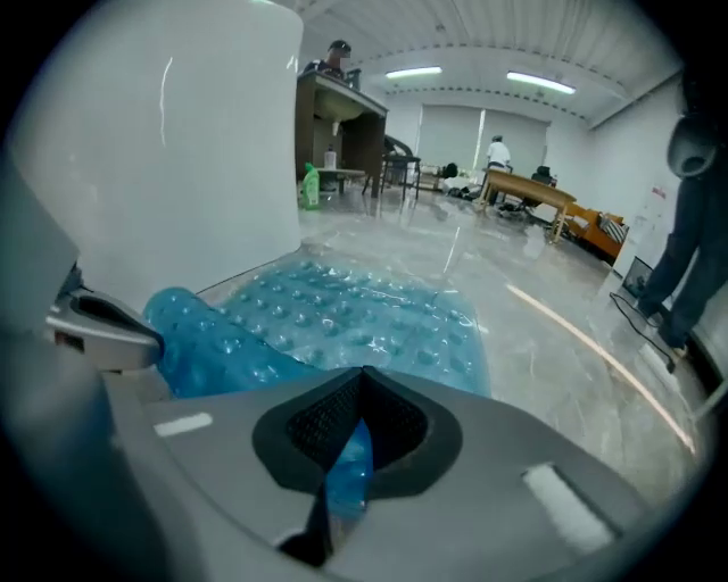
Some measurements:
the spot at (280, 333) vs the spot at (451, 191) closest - the spot at (280, 333)
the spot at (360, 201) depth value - 1160 millimeters
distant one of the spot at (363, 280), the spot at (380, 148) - the spot at (380, 148)
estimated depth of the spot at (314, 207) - 842 millimeters
